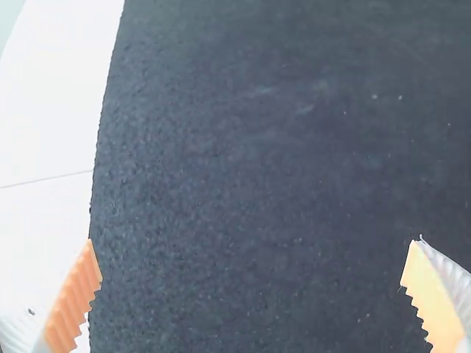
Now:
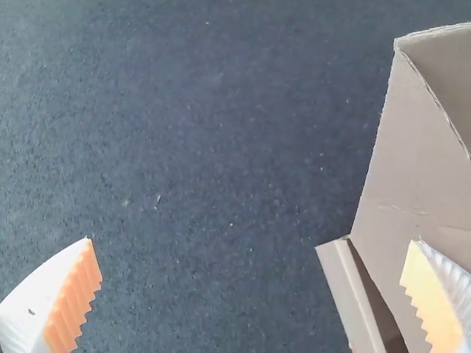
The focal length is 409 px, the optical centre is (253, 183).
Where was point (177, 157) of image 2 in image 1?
[413, 76]
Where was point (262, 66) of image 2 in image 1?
[462, 40]
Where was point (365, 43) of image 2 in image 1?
out of view
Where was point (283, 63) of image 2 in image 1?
out of view
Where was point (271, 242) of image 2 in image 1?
out of view
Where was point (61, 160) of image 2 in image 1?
[318, 60]
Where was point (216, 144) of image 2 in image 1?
[438, 75]
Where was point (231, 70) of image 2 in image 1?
[443, 37]
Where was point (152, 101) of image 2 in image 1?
[393, 40]
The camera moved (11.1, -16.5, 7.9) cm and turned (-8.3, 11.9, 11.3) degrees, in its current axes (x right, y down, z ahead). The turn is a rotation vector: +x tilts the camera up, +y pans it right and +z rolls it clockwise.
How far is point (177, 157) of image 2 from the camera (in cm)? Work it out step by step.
Same point in image 1: (413, 76)
Lens distortion: too large to triangulate
Depth ≈ 29.4 cm
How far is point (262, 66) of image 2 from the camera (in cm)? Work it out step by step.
Same point in image 1: (462, 40)
Lens distortion: too large to triangulate
Depth ≈ 30.8 cm
